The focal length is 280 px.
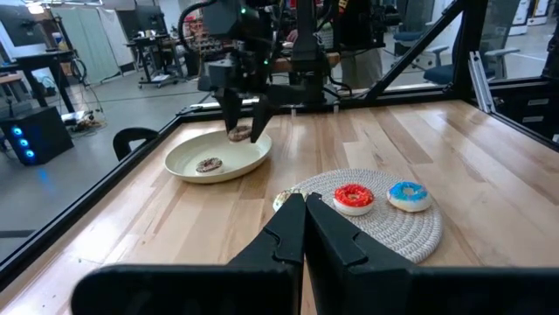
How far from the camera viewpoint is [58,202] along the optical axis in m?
2.17

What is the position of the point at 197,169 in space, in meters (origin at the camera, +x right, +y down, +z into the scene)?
(-0.146, 0.016, 0.495)

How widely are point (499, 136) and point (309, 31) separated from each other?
1.453ft

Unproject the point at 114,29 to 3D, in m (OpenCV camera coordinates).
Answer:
(-2.822, -2.207, 4.739)

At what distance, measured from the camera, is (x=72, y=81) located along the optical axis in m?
4.27

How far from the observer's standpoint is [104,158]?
2.84m

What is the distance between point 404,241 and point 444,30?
1.989 feet

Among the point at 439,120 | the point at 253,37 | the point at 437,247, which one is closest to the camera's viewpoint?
the point at 437,247

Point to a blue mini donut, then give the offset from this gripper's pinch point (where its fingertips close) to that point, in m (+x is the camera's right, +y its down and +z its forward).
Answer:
(408, 194), offset (0.148, 0.024, 0.242)

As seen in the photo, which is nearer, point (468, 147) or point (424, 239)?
point (424, 239)

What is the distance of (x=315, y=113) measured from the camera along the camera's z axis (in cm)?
74.6

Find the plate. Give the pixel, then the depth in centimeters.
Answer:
[189,164], 55.0 centimeters

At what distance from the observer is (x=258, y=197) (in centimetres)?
43.1

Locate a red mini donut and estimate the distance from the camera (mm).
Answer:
[355, 197], 363 mm

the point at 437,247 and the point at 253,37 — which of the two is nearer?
the point at 437,247

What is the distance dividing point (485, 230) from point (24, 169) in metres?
3.79

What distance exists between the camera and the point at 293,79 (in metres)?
0.74

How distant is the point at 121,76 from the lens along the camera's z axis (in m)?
5.12

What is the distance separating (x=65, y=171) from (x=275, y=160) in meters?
2.97

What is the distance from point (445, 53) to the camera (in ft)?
11.32
